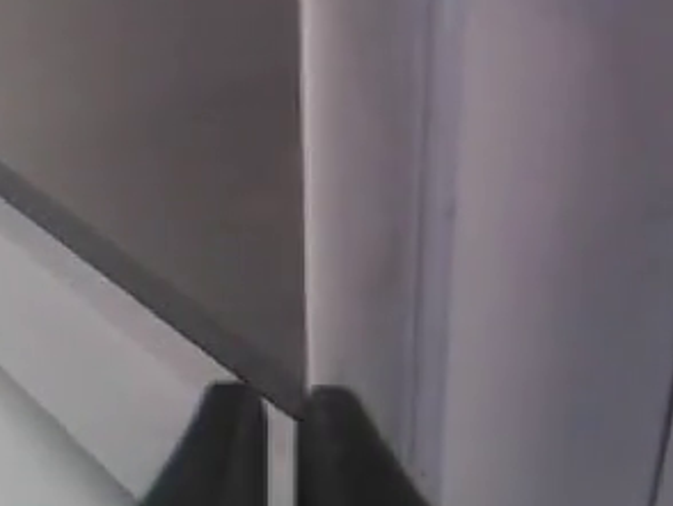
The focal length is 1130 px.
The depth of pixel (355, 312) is 14.4 cm.
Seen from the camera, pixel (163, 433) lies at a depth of 28.3 cm.
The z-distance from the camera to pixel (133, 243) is 28.8 cm.
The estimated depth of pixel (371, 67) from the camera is 12.5 cm.
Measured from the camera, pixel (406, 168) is 12.9 cm away.
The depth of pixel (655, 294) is 14.7 cm.
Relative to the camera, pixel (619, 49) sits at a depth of 13.6 cm.
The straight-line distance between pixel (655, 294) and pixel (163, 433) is 16.5 cm.
